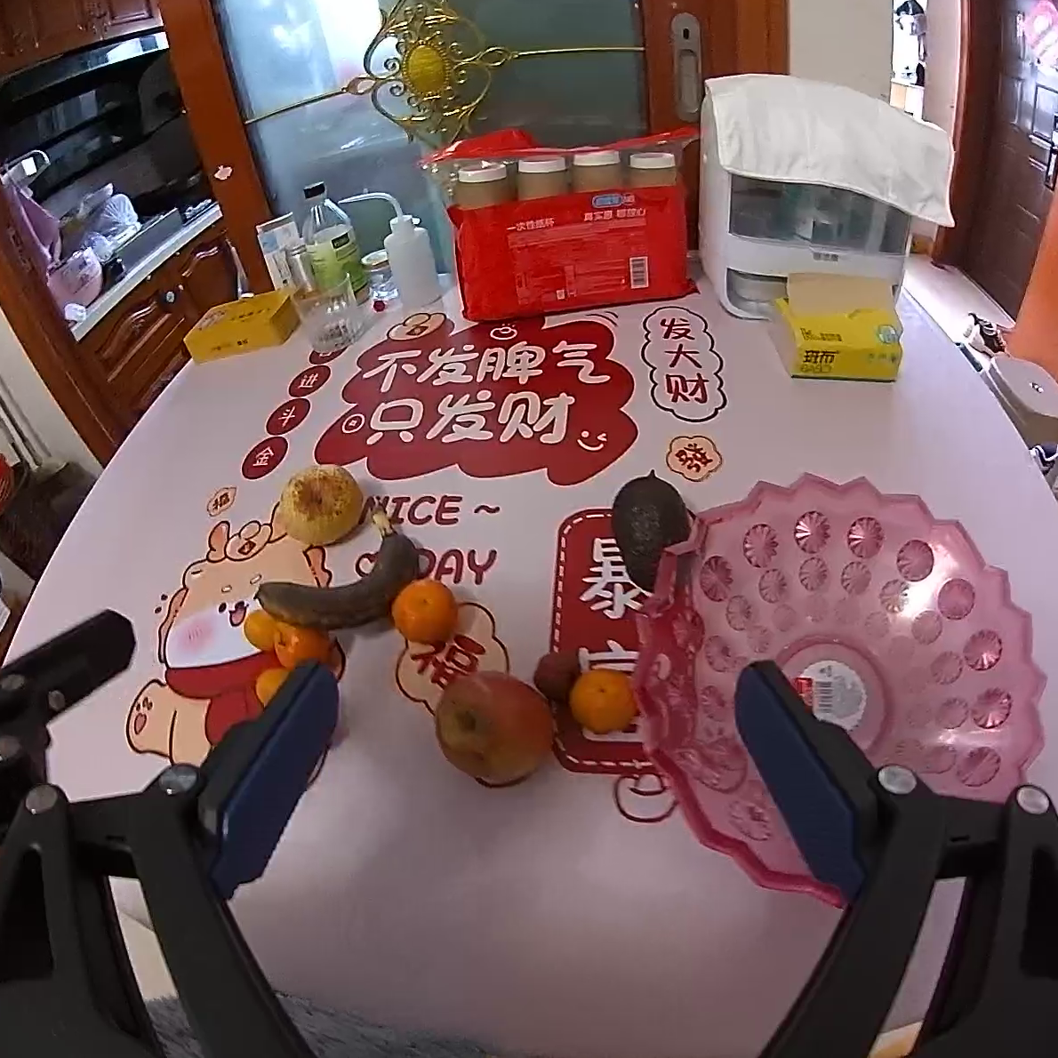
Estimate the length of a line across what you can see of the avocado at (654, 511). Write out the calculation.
True size: about 6.1 cm
Endpoints: (623, 558), (672, 486)
Size in pixels = sqrt((672 - 623)^2 + (558 - 486)^2) = 87 px
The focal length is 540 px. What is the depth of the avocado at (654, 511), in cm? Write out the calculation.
Distance = focal length * true size / size in pixels = 540 * 6.1 / 87 = 37.9 cm
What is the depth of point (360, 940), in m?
0.241
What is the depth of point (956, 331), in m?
1.779
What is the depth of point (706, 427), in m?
0.485
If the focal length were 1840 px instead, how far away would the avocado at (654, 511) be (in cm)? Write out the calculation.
Distance = focal length * true size / size in pixels = 1840 * 6.1 / 87 = 129.0 cm
